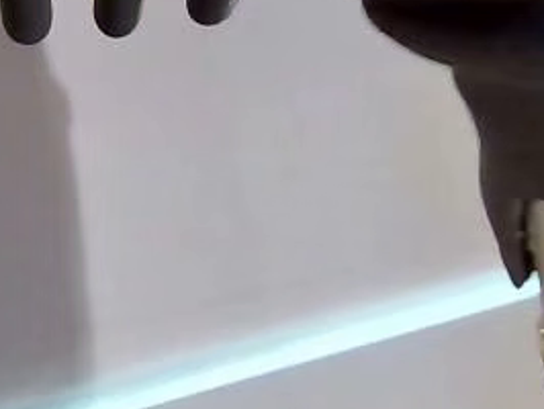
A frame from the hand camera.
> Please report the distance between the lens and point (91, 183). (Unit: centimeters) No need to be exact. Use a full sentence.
The distance between the lens and point (91, 183) is 73 cm.
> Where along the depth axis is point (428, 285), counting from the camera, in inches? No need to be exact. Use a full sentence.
From where the picture was taken, point (428, 285) is about 37 in away.
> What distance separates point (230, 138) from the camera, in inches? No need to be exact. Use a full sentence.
In this image, the depth of point (230, 138) is roughly 32 in.
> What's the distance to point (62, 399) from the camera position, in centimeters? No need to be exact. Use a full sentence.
Relative to the camera, point (62, 399) sits at a depth of 71 cm.
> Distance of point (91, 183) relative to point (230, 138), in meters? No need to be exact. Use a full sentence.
The estimated distance from point (91, 183) to point (230, 138) is 0.19 m.
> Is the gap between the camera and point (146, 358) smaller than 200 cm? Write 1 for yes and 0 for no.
1
